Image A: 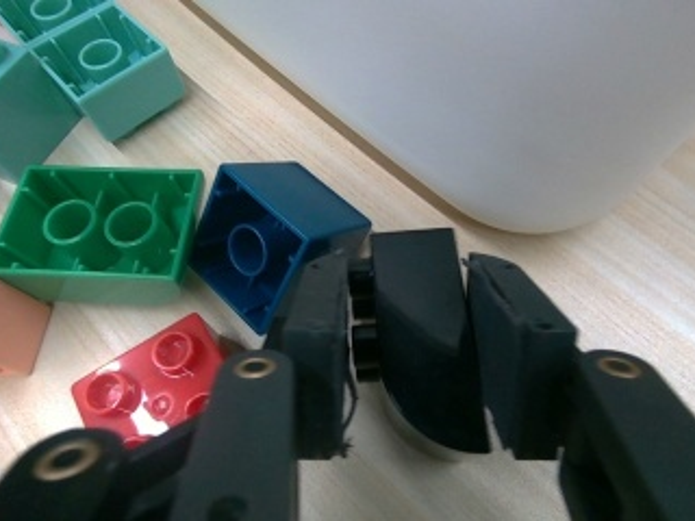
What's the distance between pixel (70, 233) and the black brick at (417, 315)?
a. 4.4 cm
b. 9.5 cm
b
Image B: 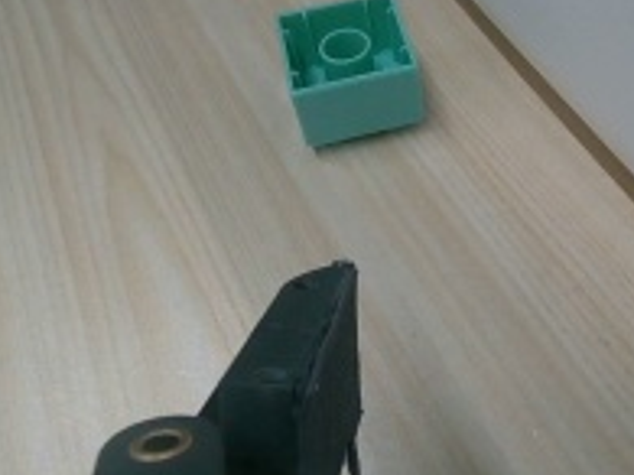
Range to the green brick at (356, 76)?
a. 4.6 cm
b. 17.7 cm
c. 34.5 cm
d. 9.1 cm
b
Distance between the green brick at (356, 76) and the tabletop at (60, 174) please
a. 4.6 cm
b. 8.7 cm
b
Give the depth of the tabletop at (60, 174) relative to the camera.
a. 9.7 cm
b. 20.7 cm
b
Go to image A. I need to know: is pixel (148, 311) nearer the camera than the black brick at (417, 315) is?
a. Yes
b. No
b
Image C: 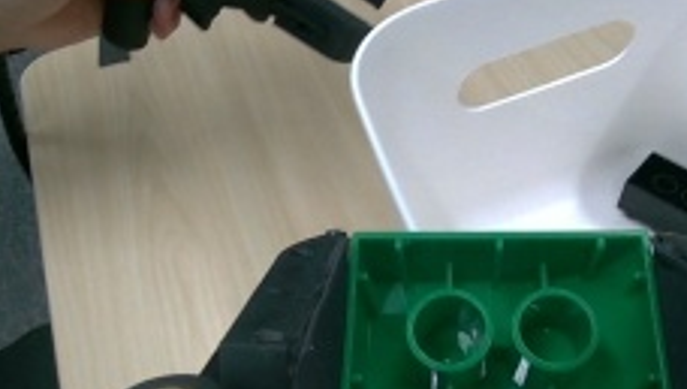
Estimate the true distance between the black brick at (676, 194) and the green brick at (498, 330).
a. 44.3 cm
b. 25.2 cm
b
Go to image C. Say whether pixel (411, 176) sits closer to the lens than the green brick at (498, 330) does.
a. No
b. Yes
a
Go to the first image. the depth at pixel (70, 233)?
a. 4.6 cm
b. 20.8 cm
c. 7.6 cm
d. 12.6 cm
d
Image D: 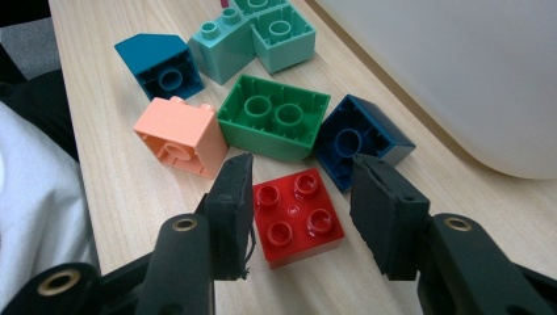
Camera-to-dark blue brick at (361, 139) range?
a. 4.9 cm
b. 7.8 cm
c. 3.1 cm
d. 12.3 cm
d
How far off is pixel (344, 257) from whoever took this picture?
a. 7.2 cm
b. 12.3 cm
b
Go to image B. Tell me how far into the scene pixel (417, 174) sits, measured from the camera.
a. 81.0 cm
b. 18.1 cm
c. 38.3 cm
b
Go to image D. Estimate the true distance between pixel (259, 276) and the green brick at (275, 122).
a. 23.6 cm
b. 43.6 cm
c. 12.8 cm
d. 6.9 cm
d
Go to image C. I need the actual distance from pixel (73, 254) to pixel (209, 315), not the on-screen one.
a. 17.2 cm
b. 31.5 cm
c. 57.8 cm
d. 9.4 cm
d
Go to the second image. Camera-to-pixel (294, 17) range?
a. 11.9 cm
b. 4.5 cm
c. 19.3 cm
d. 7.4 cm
c
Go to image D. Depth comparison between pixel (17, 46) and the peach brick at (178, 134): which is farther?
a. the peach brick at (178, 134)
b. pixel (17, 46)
b
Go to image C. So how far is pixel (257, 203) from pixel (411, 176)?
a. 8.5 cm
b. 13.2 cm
b
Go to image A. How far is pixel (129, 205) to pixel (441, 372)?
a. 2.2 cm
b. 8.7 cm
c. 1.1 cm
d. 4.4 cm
b
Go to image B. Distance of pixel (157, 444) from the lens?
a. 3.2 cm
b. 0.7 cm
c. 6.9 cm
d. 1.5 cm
c
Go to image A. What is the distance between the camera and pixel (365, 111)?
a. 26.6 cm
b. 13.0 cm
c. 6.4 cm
b
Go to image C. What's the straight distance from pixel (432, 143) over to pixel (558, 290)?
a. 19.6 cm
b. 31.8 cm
a
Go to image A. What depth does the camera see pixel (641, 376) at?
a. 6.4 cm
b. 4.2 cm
a
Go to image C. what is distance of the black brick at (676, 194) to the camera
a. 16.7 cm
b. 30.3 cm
b
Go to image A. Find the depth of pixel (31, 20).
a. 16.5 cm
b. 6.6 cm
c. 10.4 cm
a
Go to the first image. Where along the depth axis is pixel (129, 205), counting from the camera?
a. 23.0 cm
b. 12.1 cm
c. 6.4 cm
b
